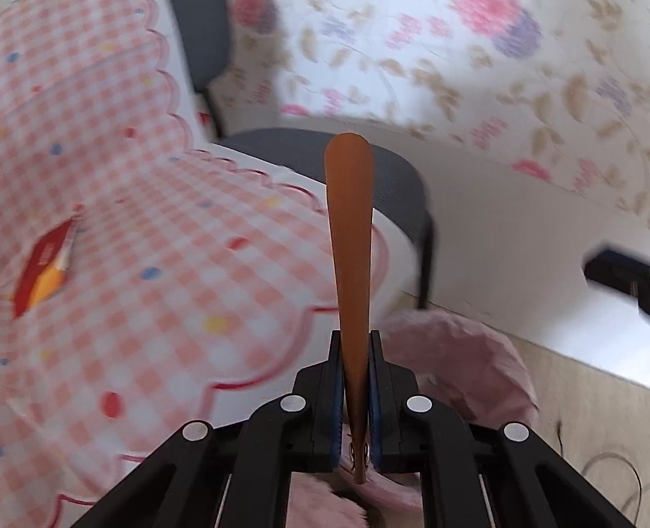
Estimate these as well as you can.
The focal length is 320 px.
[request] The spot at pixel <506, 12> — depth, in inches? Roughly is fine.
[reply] 12 in.
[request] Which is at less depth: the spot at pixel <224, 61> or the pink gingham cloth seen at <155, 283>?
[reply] The pink gingham cloth seen at <155, 283>.
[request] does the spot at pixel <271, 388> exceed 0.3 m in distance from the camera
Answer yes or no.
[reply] No.
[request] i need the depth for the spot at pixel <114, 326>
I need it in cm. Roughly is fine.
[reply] 17 cm.
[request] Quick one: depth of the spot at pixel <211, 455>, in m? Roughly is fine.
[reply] 0.06 m.
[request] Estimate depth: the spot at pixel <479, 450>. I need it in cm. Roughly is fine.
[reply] 6 cm.
